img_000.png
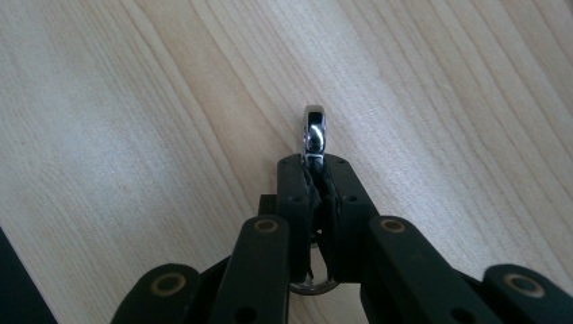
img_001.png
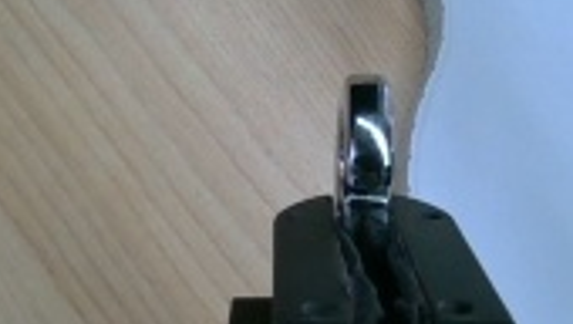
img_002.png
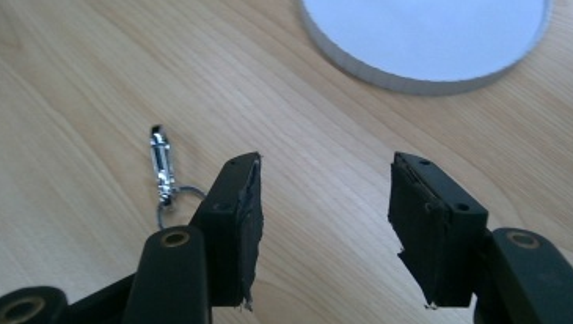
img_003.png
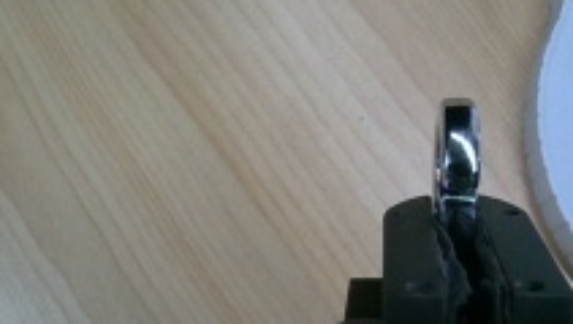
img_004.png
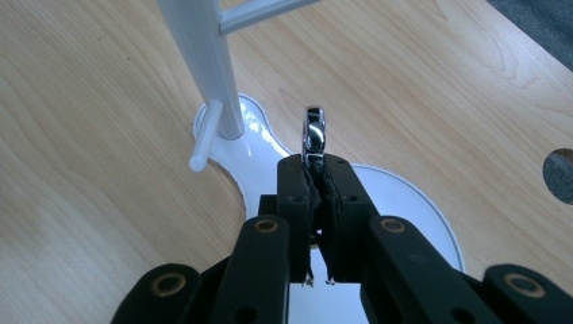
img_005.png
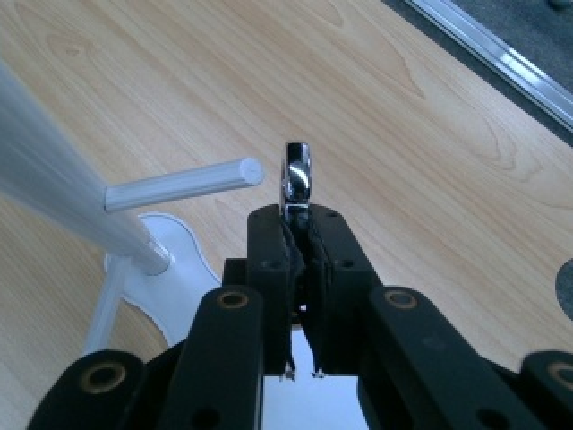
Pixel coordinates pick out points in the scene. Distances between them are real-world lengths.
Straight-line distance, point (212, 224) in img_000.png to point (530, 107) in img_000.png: 13 centimeters.
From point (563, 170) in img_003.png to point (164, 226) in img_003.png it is 14 centimeters.
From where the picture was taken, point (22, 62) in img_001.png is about 23 centimeters away.
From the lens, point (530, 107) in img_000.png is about 11 centimeters away.
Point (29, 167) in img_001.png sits 22 centimeters from the camera.
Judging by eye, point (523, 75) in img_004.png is 27 centimeters from the camera.
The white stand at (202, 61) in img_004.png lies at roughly 12 centimeters from the camera.
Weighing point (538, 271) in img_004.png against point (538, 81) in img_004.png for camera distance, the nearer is point (538, 271) in img_004.png.
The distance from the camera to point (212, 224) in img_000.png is 11 centimeters.
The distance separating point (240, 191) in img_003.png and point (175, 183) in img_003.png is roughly 2 centimeters.
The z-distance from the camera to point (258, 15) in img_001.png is 24 centimeters.
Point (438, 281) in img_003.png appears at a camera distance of 8 centimeters.
